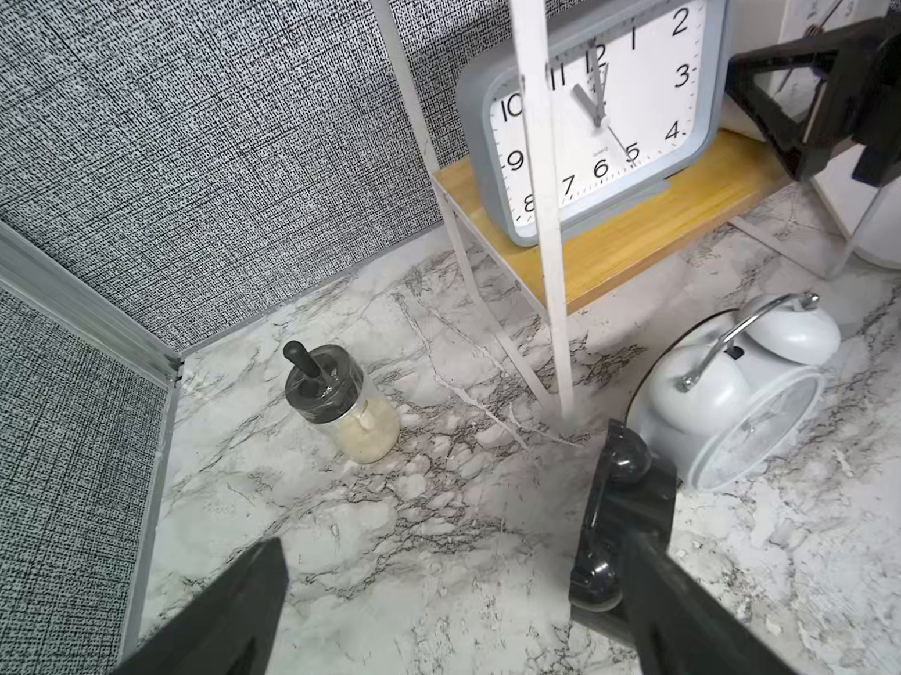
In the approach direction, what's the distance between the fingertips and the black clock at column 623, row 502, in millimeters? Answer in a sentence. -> In the gripper's forward direction, the gap from the tips to the black clock at column 623, row 502 measures 86 mm.
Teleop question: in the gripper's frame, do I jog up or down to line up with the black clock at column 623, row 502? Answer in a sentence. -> In the end effector's frame, the vertical direction toward the black clock at column 623, row 502 is down.
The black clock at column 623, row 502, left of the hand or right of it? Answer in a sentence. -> Aligning the TCP with the black clock at column 623, row 502 requires a shift to the right.
